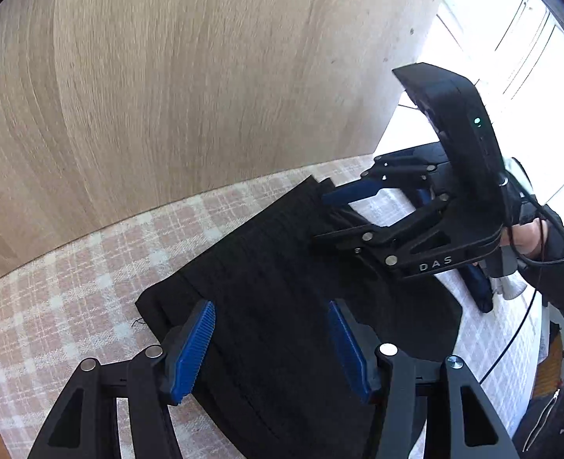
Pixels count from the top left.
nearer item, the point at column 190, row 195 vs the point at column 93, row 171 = point at column 93, row 171
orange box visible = Nope.
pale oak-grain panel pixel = column 182, row 92
